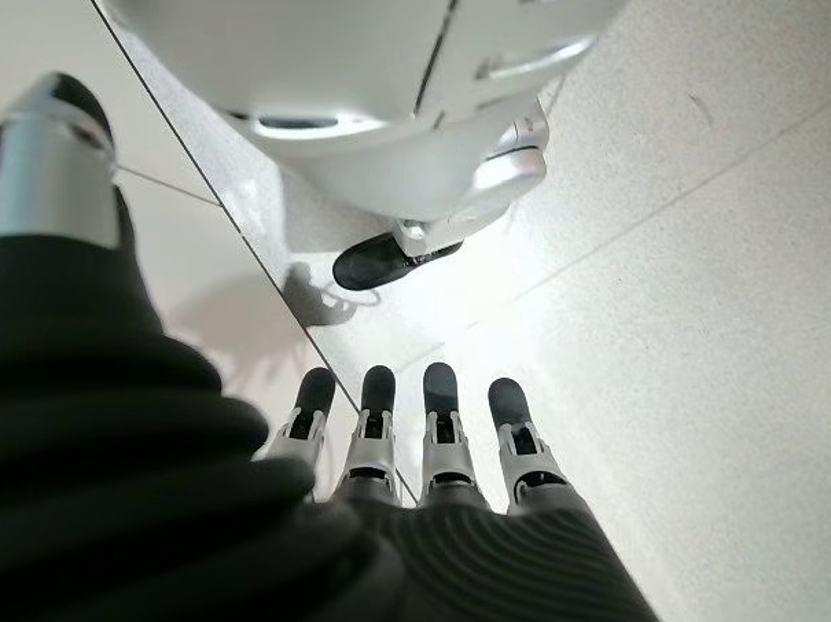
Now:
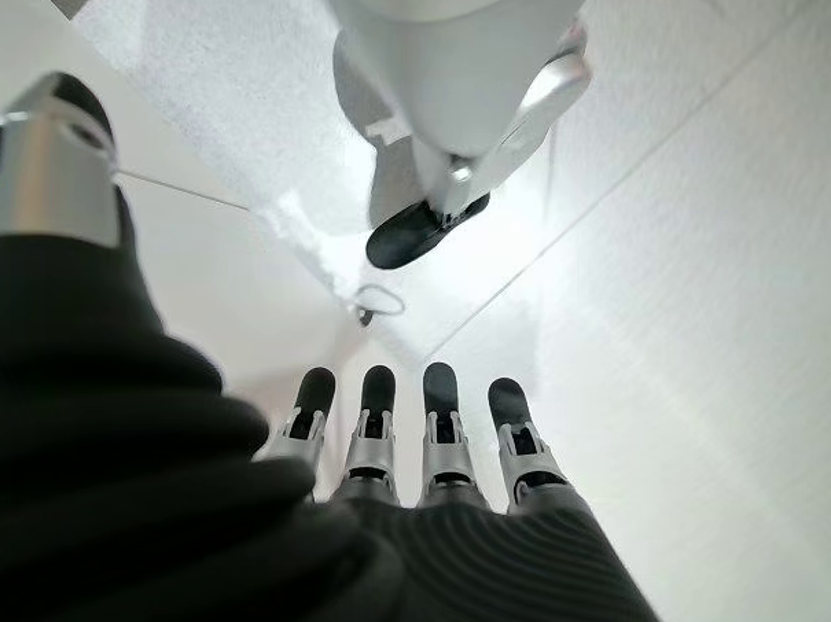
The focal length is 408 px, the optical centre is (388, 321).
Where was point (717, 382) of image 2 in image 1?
[642, 456]
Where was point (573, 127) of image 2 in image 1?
[553, 190]
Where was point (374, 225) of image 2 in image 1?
[341, 247]
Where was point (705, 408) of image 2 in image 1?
[627, 479]
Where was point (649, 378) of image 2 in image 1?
[581, 441]
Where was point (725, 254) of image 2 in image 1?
[670, 338]
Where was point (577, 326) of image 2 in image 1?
[524, 379]
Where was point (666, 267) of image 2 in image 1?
[615, 339]
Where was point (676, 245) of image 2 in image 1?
[627, 320]
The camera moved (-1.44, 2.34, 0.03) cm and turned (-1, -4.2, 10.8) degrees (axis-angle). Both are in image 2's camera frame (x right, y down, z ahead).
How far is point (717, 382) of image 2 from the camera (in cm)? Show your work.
Same point in image 1: (642, 456)
Lens distortion: small
Without the rotation = (642, 456) rotated by (1, 4.2, -10.8) degrees = (706, 400)
Parallax in y = 400 - 382 = 18 px
Pixels from centre = 400 - 321 = 79 px
Depth = (focal length × move down - pixels from centre × move ahead) / parallax = (408 × 2.34 - 79 × 0.03) / 18 = (954.72 - 2.37) / 18 = 952.35 / 18 = 52.9 cm
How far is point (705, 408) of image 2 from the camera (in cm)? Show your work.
Same point in image 1: (627, 479)
Lens distortion: small
Without the rotation = (627, 479) rotated by (1, 4.2, -10.8) degrees = (694, 426)
Parallax in y = 426 - 408 = 18 px
Pixels from centre = 426 - 321 = 105 px
Depth = (focal length × move down - pixels from centre × move ahead) / parallax = (408 × 2.34 - 105 × 0.03) / 18 = (954.72 - 3.15) / 18 = 951.57 / 18 = 52.9 cm
